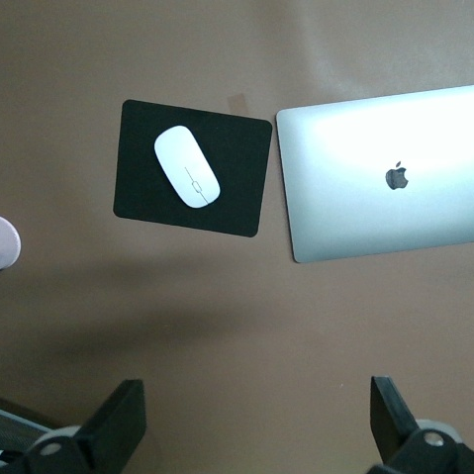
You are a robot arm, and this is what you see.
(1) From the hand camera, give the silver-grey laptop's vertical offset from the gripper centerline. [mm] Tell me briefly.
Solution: Go 123 mm up.
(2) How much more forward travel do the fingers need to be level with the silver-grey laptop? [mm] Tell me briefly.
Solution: About 372 mm, forward only.
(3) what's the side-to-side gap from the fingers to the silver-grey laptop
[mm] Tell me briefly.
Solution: That's 158 mm to the right.
